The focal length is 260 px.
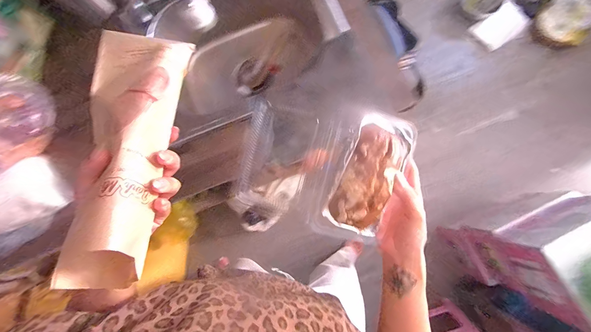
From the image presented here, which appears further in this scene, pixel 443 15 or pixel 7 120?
pixel 443 15

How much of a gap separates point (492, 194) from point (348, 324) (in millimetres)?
1303

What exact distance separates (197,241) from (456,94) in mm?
1360

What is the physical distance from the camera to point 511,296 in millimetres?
859

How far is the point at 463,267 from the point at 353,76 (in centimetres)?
96.7

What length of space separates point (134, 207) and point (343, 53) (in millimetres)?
505

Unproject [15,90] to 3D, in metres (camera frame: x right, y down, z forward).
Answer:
(-0.534, -0.145, 0.495)

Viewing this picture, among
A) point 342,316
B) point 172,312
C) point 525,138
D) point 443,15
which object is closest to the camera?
point 172,312

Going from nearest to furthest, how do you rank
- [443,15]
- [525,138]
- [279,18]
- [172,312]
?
[172,312] < [279,18] < [525,138] < [443,15]

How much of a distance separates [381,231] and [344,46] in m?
0.402

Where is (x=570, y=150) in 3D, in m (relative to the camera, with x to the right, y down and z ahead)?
(1.147, -0.067, 1.085)

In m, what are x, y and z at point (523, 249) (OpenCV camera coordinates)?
(0.736, 0.268, 0.839)

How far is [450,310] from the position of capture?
1056 millimetres

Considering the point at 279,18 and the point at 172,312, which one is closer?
the point at 172,312

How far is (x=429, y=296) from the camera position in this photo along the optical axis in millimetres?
1174

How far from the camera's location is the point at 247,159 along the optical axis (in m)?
0.350

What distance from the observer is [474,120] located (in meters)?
1.248

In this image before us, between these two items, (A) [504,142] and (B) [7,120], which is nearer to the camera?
(B) [7,120]

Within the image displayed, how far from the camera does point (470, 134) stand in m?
1.262

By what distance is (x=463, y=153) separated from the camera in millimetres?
1287

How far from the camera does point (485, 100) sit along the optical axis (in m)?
1.236

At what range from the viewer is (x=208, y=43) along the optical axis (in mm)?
694

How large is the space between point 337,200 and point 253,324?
0.149 meters
